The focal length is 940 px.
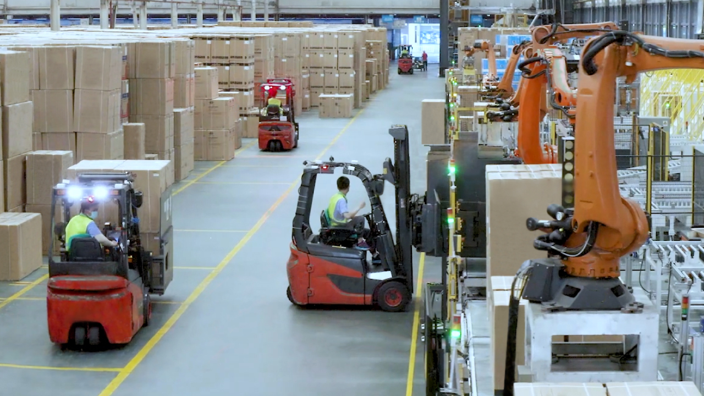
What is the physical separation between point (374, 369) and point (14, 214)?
6547 mm

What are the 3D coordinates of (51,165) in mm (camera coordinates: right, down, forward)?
(-4531, -493, 14211)

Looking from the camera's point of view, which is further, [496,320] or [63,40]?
[63,40]

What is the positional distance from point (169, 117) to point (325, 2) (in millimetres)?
39869

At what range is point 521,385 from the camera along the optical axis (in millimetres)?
4332

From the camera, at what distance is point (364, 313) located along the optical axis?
12.0 m

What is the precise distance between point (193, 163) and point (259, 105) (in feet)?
21.2

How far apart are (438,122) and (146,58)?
6.56 m

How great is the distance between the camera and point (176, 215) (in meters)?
17.7

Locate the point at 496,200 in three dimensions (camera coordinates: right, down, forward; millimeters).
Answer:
(958, 16, 6234)

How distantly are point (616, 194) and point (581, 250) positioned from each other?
1.13ft

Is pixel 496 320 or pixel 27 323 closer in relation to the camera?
pixel 496 320

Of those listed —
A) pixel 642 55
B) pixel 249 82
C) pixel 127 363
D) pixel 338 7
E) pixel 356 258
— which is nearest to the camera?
pixel 642 55

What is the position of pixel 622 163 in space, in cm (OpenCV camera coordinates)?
(383, -49, 1334)

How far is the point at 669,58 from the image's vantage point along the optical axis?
453 cm

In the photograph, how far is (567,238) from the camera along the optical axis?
16.5 ft

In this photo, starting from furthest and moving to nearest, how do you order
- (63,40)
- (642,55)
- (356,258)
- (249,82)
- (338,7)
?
(338,7) → (249,82) → (63,40) → (356,258) → (642,55)

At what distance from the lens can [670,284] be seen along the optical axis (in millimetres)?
8180

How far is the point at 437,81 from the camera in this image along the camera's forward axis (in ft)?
173

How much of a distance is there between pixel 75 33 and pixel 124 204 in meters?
13.2

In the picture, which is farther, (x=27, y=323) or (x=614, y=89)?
(x=27, y=323)

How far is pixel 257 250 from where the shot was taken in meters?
15.1

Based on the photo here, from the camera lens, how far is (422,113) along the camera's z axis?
21141 mm
